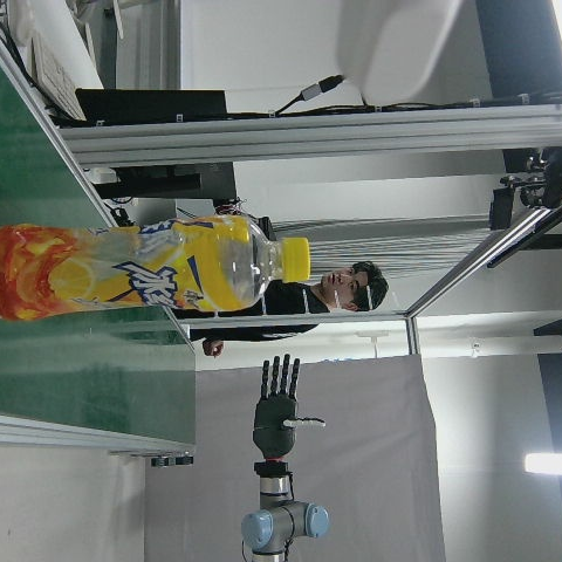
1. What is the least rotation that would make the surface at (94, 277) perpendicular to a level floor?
0°
